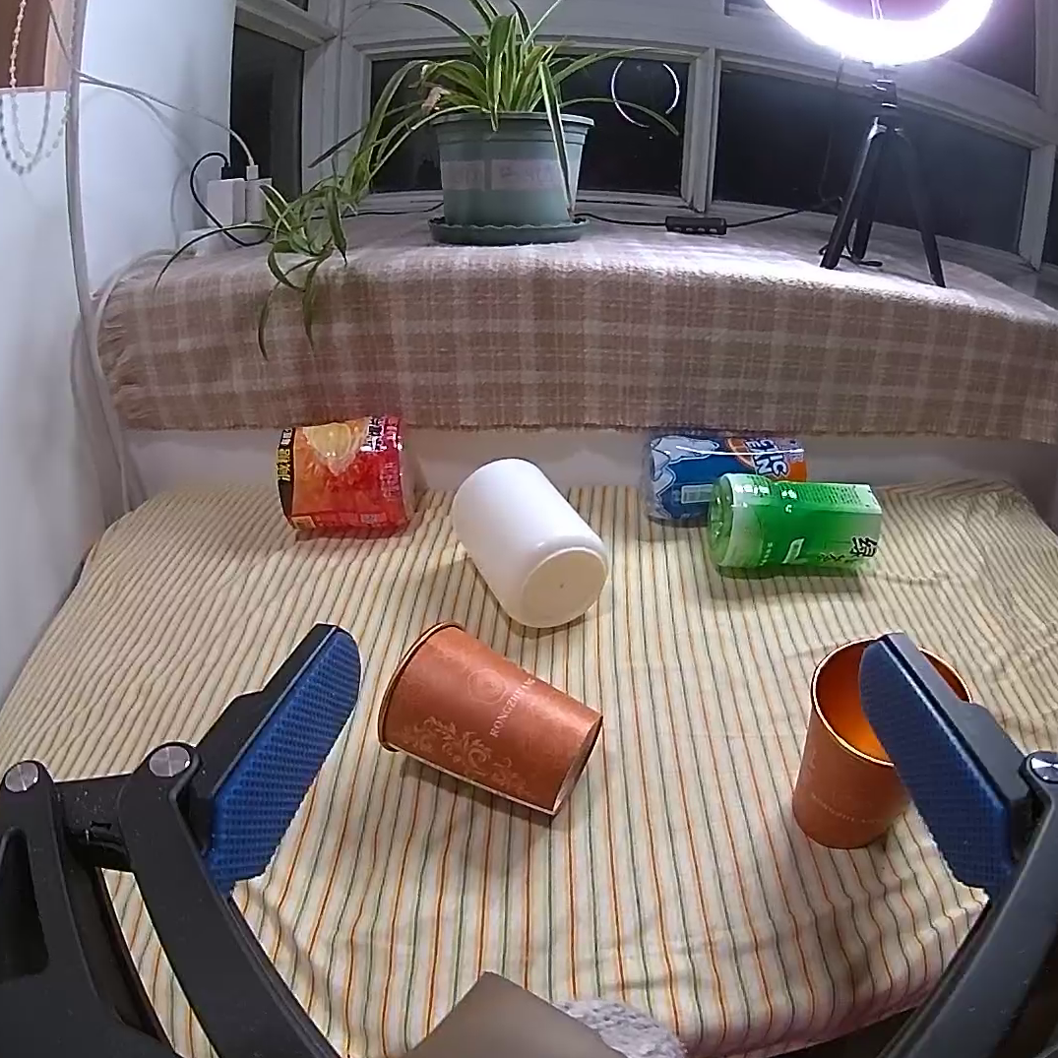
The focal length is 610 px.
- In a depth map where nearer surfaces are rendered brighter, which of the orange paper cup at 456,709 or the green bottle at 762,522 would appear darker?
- The green bottle.
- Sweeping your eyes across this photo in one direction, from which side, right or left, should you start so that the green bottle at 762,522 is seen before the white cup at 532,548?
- Right.
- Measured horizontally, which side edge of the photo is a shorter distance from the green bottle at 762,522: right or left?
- Right.
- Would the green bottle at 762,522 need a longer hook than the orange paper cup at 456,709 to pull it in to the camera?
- Yes.
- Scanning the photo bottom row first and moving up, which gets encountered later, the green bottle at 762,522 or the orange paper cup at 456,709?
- The green bottle.
